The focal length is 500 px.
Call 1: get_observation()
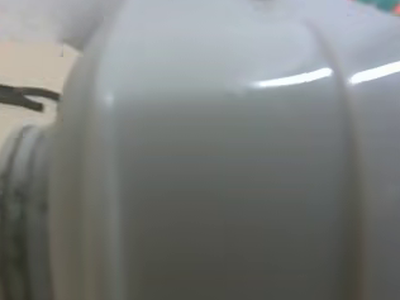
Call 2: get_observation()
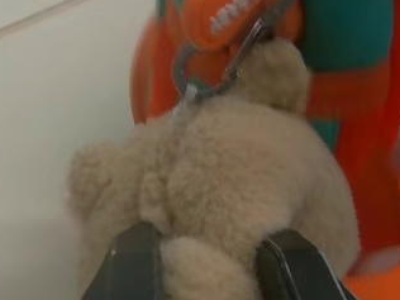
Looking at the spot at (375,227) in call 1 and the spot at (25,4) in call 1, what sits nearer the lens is the spot at (375,227) in call 1.
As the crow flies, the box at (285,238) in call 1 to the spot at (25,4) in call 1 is thirty-six inches.
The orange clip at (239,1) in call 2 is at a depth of four inches.
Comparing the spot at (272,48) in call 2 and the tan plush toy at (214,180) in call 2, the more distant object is the spot at (272,48) in call 2.
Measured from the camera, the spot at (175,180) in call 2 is four inches away.
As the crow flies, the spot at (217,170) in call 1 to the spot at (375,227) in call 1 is one inch.
